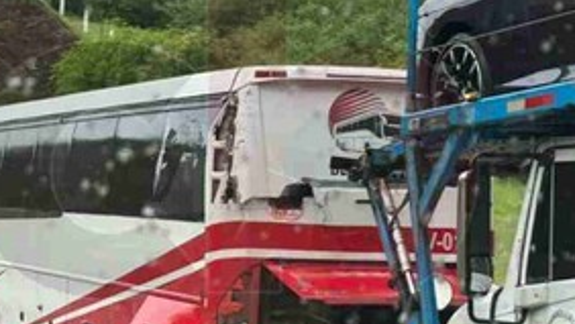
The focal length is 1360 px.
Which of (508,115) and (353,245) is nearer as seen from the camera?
(508,115)

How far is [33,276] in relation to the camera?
1385 centimetres

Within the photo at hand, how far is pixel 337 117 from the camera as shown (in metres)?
10.4

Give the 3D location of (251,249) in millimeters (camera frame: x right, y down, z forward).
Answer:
(-265, 650, 10103)

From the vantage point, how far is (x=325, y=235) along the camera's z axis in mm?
10327

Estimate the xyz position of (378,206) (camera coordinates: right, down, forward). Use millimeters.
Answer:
(431, 215, 6523)

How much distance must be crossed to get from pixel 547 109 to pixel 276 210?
5029 millimetres

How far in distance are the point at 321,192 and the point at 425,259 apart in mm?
4225

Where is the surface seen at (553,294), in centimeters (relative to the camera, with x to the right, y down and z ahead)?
(106, 53, 546)

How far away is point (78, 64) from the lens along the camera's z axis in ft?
112

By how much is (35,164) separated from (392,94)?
500cm

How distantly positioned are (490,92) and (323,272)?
3.30m

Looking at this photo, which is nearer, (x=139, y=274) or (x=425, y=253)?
(x=425, y=253)

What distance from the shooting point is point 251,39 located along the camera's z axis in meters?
28.9

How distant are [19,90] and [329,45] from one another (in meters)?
17.5

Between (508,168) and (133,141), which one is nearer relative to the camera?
(508,168)

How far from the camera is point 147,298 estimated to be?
11.1 m

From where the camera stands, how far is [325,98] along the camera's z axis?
10.3 m

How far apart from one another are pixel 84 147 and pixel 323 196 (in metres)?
3.27

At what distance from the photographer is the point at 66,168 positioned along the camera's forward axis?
13185mm

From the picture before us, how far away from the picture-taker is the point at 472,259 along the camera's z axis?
583 cm
